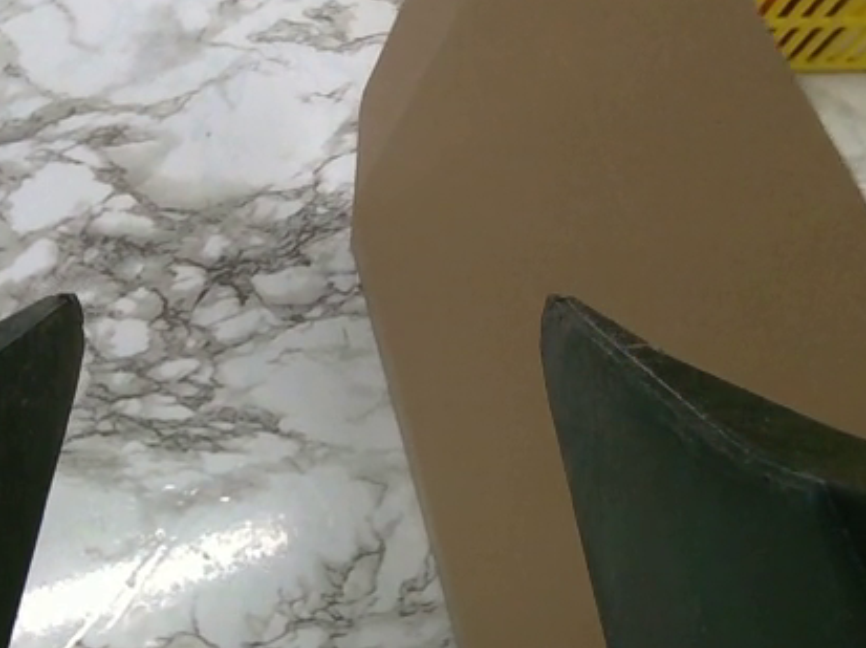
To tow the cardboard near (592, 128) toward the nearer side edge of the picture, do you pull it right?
yes
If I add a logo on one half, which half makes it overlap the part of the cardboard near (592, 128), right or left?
right
